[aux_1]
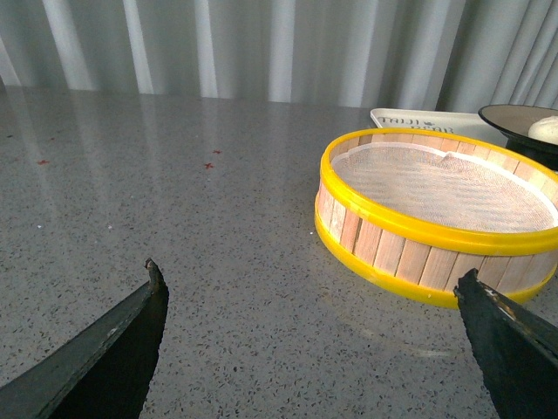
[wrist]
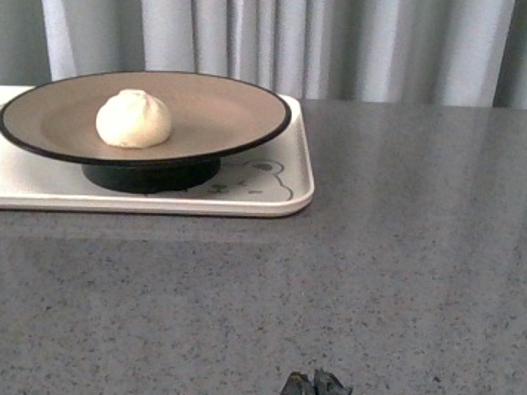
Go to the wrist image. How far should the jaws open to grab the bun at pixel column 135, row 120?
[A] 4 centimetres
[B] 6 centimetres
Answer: B
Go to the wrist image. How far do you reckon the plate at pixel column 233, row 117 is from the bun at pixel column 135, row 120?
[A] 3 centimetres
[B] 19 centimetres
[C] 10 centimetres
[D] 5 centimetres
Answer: C
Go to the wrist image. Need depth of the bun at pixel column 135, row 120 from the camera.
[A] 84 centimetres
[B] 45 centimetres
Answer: B
